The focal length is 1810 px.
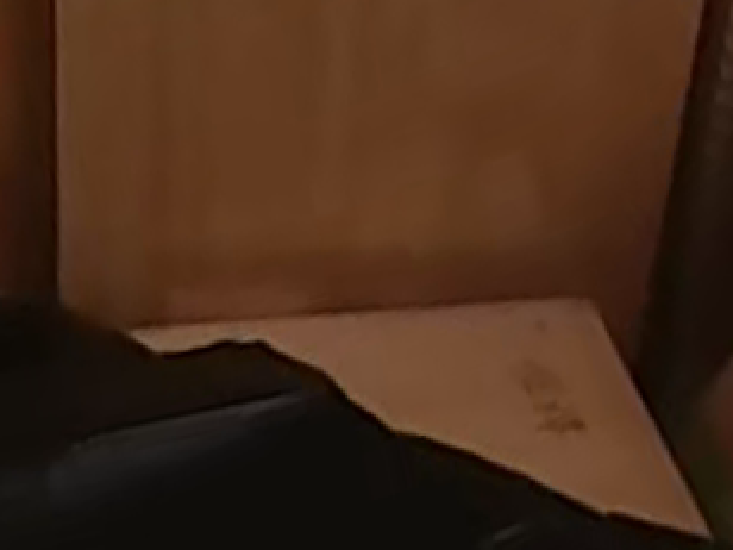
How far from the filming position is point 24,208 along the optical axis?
2.402 feet

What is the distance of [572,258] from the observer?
74.6cm

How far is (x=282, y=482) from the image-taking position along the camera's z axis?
0.541 m

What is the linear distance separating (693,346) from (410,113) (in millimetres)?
220

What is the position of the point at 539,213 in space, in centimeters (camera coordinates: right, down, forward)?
(7.0, -2.5, 73.5)

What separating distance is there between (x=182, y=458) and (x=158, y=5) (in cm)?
20.3

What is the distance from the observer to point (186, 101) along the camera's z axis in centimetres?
69.0

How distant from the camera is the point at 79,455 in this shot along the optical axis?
54.5 cm

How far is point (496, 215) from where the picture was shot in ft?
2.405

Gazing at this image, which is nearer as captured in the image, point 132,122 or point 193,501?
point 193,501

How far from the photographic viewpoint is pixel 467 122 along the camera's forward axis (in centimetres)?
71.2

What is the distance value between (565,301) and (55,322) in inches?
8.03

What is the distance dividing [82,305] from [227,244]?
0.064m

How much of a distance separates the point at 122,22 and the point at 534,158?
17.2 centimetres

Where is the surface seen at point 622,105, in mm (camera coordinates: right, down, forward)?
(101, -66, 715)

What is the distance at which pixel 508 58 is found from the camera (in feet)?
2.301

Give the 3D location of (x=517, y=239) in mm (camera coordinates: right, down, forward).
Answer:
(62, -14, 739)

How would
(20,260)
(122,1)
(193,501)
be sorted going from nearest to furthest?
(193,501) < (122,1) < (20,260)

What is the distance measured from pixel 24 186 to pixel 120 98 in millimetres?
67

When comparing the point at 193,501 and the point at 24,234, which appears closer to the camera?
the point at 193,501

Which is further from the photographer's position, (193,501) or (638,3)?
(638,3)

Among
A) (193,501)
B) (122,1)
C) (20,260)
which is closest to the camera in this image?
(193,501)

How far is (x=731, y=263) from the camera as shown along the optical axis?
835 millimetres
